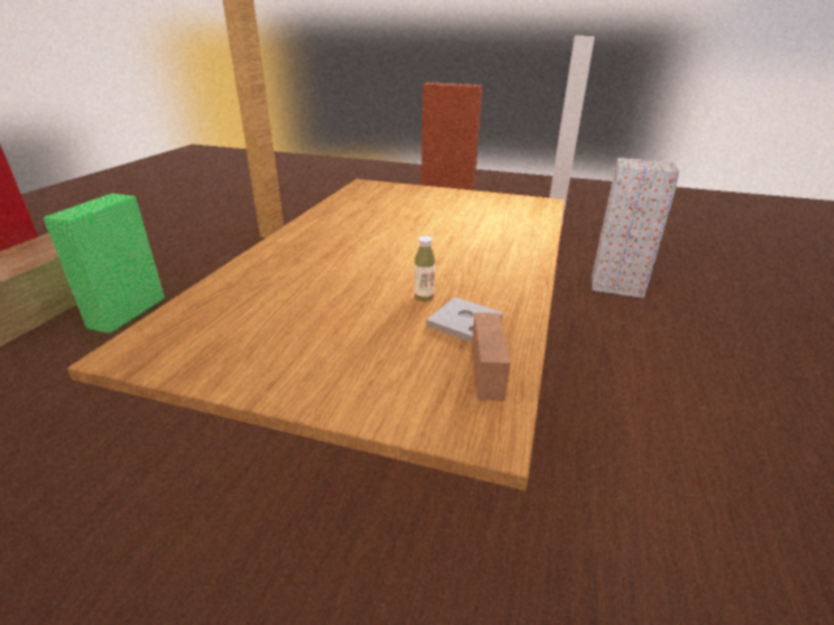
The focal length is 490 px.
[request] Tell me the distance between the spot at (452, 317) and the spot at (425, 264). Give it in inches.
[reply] 5.4 inches.
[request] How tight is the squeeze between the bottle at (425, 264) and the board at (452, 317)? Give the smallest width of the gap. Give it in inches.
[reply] 2.0 inches.
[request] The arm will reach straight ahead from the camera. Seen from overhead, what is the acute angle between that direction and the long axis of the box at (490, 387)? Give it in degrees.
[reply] 2 deg.
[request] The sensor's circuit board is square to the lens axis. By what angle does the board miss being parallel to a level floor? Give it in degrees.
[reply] 59 deg.
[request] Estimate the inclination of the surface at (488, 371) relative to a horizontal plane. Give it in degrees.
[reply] 90 deg.
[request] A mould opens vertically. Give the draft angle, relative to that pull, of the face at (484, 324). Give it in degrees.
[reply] 89 deg.
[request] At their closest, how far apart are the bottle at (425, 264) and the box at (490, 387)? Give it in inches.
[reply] 8.0 inches.
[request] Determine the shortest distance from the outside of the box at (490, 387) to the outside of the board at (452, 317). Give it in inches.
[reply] 0.3 inches.
